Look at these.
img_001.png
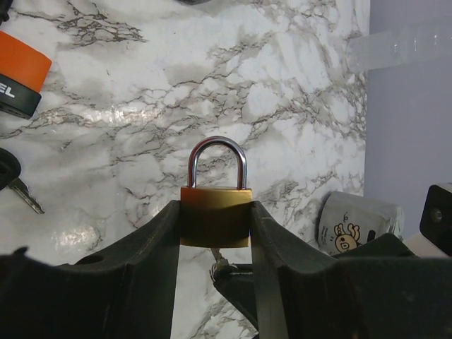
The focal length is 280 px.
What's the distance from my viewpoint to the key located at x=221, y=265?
The image puts the key located at x=221, y=265 at a depth of 16.3 cm.
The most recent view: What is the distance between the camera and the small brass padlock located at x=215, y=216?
The range from the camera to the small brass padlock located at x=215, y=216 is 13.9 cm.
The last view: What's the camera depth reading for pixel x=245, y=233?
The camera sees pixel x=245, y=233 at a depth of 14.4 cm.
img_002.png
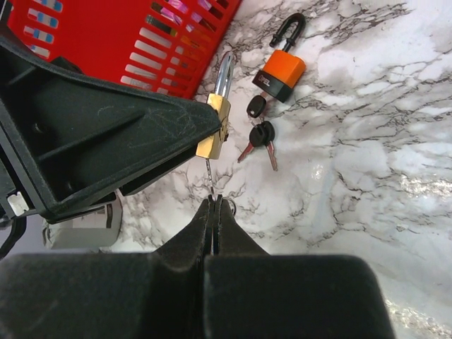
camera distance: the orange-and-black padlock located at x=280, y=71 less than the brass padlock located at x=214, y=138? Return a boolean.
false
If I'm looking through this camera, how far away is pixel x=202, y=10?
Pixel x=202, y=10 sits 33.5 cm from the camera.
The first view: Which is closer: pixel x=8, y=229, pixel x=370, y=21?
Looking at pixel x=8, y=229 and pixel x=370, y=21, what sits nearer the lens is pixel x=8, y=229.
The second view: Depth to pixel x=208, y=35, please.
Pixel x=208, y=35 appears at a camera distance of 36.2 cm.
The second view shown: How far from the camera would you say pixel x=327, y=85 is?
Pixel x=327, y=85 is at a depth of 25.0 cm.
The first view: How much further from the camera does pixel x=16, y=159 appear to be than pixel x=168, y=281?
The camera's distance to pixel x=16, y=159 is greater than its distance to pixel x=168, y=281 by 7.7 cm.
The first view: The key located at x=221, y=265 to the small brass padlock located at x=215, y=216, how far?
The segment joining the key located at x=221, y=265 and the small brass padlock located at x=215, y=216 has a length of 4.0 cm.
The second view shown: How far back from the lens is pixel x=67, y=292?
In camera coordinates, pixel x=67, y=292 has a depth of 3.1 cm.
